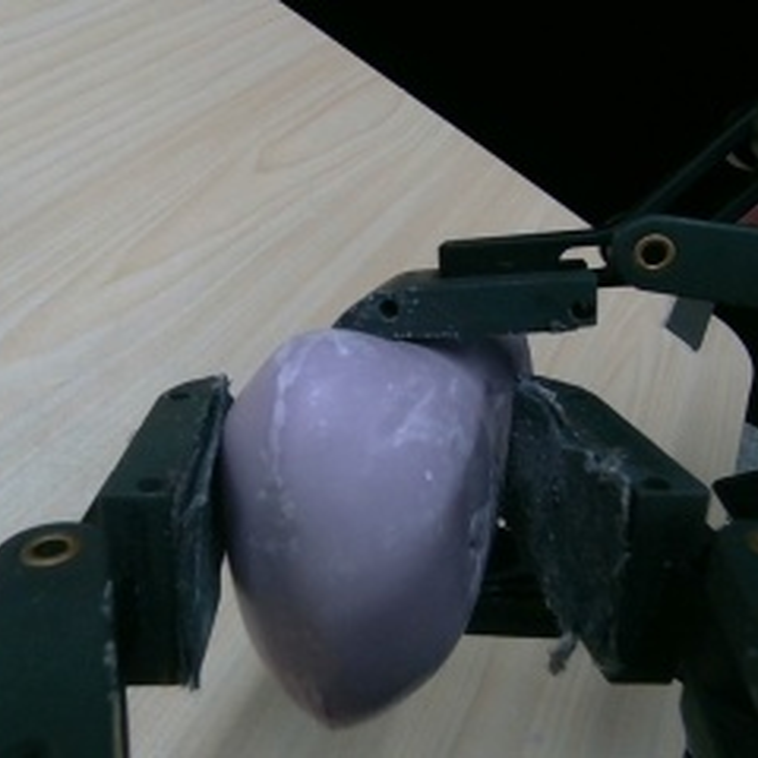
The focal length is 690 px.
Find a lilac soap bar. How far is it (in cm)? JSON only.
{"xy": [367, 421], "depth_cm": 8.6}
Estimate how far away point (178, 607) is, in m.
0.070
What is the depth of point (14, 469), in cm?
20.0
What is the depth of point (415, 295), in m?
0.104
